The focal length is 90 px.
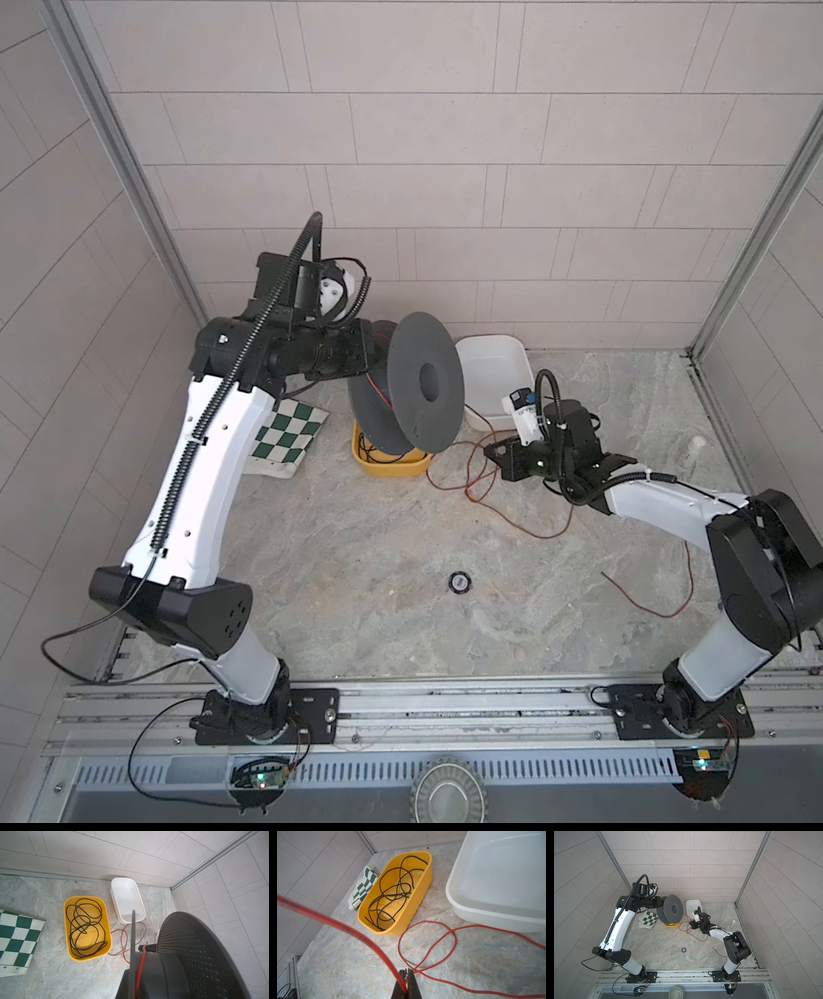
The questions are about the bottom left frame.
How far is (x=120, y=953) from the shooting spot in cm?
47.3

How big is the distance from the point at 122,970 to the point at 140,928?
0.231 meters

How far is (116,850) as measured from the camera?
1.364 ft

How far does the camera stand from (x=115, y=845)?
396 mm

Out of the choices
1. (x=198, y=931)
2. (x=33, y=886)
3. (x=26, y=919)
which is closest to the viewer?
(x=198, y=931)

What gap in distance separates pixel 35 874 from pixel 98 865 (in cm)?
26.8

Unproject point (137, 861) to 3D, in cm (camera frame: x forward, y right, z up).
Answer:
(50.3, 4.0, 29.5)

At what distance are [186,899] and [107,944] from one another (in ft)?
2.361

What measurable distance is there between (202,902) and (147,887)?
1.361ft

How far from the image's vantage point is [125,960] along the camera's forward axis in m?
0.476

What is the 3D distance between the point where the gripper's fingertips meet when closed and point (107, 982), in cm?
39.3

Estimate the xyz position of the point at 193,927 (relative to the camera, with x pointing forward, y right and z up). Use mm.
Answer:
(97, 65, -7)

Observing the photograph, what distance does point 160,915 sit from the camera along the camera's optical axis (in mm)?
678

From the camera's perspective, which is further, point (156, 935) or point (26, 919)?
point (156, 935)

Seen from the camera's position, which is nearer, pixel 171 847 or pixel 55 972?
pixel 55 972

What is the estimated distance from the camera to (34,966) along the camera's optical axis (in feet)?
1.066

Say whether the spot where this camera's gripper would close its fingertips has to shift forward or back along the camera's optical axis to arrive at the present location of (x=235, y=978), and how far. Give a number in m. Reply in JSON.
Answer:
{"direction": "back", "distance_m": 0.037}

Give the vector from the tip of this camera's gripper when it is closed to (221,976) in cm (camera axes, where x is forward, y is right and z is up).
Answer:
(-2.9, 6.5, 1.5)

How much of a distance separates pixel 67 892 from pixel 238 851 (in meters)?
0.928

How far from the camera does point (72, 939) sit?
391 mm

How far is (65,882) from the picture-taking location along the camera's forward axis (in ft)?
1.463

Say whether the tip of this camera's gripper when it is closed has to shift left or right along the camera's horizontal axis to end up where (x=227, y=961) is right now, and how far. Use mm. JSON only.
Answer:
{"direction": "right", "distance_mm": 66}

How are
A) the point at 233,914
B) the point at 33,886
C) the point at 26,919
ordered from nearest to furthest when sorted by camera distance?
1. the point at 26,919
2. the point at 33,886
3. the point at 233,914

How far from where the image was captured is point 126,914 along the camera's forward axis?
546mm

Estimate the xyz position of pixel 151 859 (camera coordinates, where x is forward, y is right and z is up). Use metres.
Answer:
(0.509, 0.116, 0.311)

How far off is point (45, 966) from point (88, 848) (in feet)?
1.483

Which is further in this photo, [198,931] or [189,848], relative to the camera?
[189,848]
